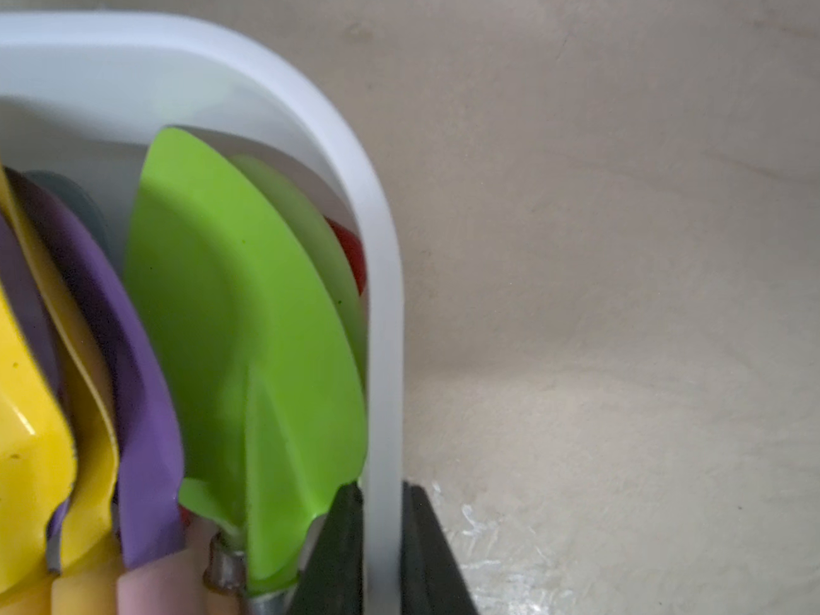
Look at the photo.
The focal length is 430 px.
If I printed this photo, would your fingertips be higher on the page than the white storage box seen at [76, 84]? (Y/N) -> N.
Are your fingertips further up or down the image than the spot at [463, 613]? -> The fingertips are further up in the image.
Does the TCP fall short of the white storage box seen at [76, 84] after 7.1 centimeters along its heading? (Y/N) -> N
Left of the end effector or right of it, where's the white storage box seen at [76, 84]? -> My answer: left.
